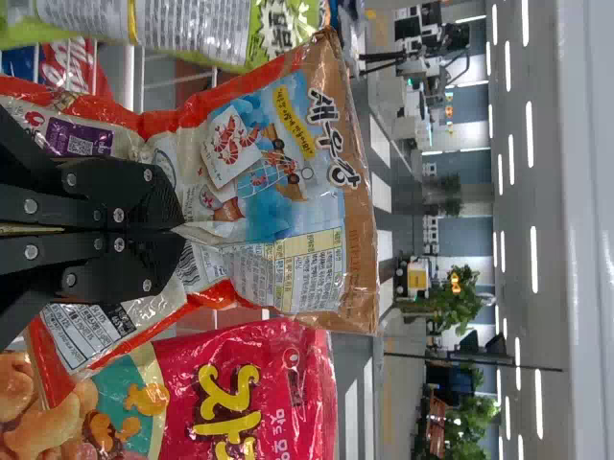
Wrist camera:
Between the spot at pixel (303, 109) and the spot at pixel (600, 339), the object deeper in the scene is the spot at pixel (600, 339).
In the real scene, the orange-and-brown snack bag at (278, 192) and the spot at pixel (285, 204) are separated by 0.5 centimeters, point to point.
The segment joining the spot at pixel (372, 60) and the spot at pixel (600, 339) has a length of 215.0 centimeters.
Judging by eye, the orange-and-brown snack bag at (278, 192) is 13.8 centimeters from the camera.
Of the spot at pixel (372, 60) and the spot at pixel (130, 184), the shallower in depth is the spot at pixel (130, 184).
Of the spot at pixel (285, 204) and the spot at pixel (97, 379), the one farther from the camera is the spot at pixel (97, 379).
The spot at pixel (118, 377) sits 25.0 centimeters from the camera.
